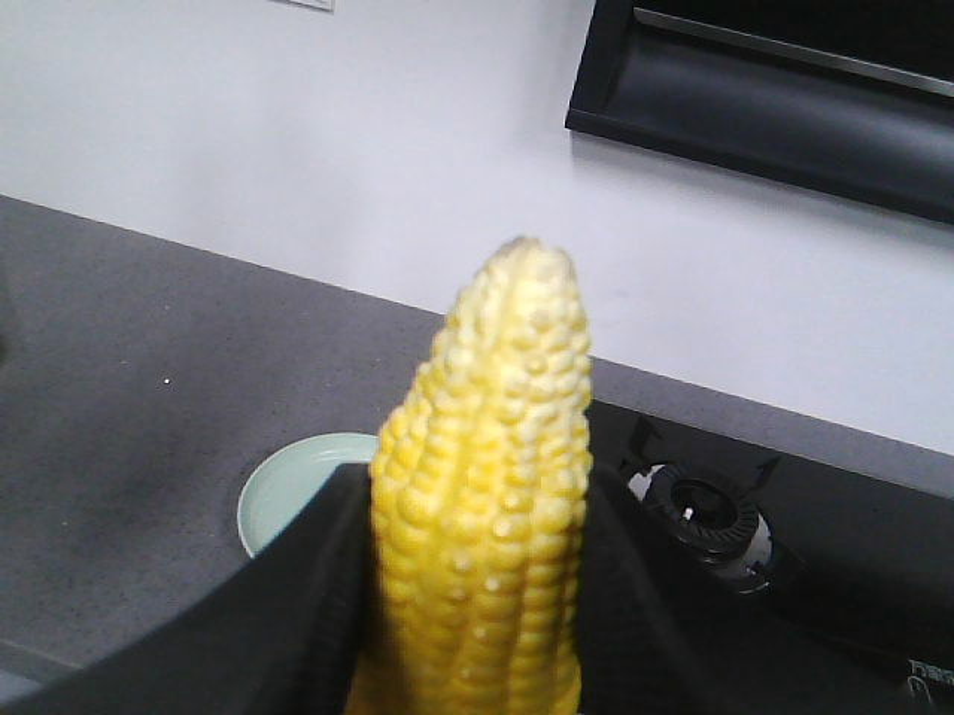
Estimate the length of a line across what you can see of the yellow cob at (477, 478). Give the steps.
Physical span ≈ 3.3 cm
Endpoints: (372, 473), (585, 484)
Span in the image = √((585 − 372)² + (484 − 473)²) = 213 px
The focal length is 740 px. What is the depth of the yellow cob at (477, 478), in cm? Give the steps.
Distance from the camera = focal length × physical span ÷ span in the image = 740 × 3.3 ÷ 213 = 11.5 cm
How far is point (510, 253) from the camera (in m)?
0.11
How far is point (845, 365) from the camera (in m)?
0.94
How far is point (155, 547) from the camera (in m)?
0.63
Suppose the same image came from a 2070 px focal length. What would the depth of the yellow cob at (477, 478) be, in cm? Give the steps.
Distance from the camera = focal length × physical span ÷ span in the image = 2070 × 3.3 ÷ 213 = 32.1 cm
